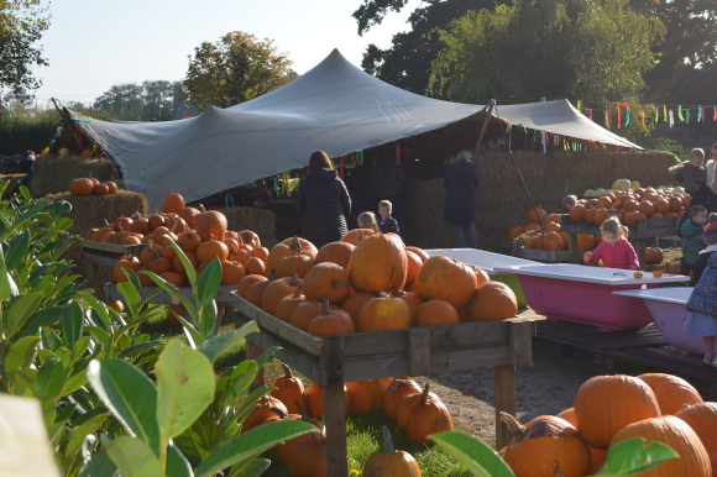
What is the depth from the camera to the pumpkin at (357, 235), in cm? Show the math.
Edge pixels: (339, 241), (375, 232)
Real size parallel to the image plane: about 21.9 cm
Size in pixels = sqrt((375 - 339)^2 + (241 - 232)^2) = 37 px
Focal length: about 640 px
Distance from the camera = focal length * real size / size in pixels = 640 * 21.9 / 37 = 378.8 cm
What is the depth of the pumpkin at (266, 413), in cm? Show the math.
Edge pixels: (241, 429), (287, 410)
Real size parallel to the image plane: about 26.7 cm
Size in pixels = sqrt((287 - 241)^2 + (429 - 410)^2) = 50 px
Distance from the camera = focal length * real size / size in pixels = 640 * 26.7 / 50 = 341.8 cm
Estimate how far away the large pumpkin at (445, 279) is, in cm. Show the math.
Edge pixels: (420, 270), (473, 294)
Real size parallel to the image plane: about 27.9 cm
Size in pixels = sqrt((473 - 420)^2 + (294 - 270)^2) = 58 px
Distance from the camera = focal length * real size / size in pixels = 640 * 27.9 / 58 = 307.9 cm
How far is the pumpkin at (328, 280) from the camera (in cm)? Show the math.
Edge pixels: (302, 285), (349, 285)
Real size parallel to the image plane: about 22.9 cm
Size in pixels = 349 - 302 = 47 px
Distance from the camera = focal length * real size / size in pixels = 640 * 22.9 / 47 = 311.8 cm
